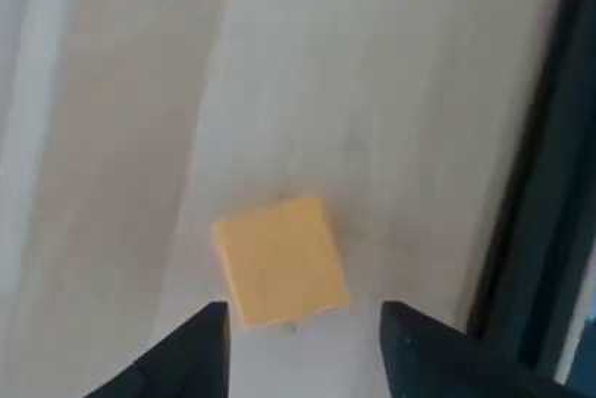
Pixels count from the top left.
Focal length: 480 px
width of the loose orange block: 3 cm
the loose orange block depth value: 12 cm
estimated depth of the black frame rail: 14 cm
